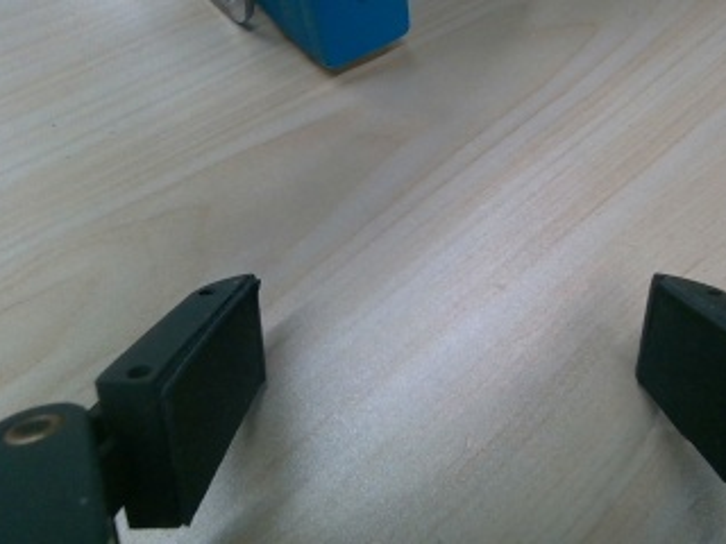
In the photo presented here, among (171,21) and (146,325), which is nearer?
(146,325)

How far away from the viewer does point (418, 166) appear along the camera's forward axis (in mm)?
131

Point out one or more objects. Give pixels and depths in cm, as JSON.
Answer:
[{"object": "blue book", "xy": [339, 26], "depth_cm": 13.4}]

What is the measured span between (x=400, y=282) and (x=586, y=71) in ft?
0.30

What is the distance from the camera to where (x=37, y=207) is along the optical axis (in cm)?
13.2

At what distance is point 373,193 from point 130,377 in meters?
0.08

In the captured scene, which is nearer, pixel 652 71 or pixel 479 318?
pixel 479 318

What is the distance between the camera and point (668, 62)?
145mm

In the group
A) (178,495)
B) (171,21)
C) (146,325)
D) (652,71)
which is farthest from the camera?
(171,21)

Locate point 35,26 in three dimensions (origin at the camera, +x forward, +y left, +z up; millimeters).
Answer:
(168, 106, 80)

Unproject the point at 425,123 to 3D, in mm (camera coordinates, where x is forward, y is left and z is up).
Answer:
(138, -18, 42)

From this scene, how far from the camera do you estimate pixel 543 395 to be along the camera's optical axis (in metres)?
0.10

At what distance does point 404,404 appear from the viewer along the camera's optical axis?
0.332 feet

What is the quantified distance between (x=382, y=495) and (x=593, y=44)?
0.479 feet

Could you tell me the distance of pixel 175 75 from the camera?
6.02 inches

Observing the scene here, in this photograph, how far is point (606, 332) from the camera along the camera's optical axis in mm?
105

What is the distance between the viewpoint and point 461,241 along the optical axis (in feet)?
0.39

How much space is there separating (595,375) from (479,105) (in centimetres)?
8.2
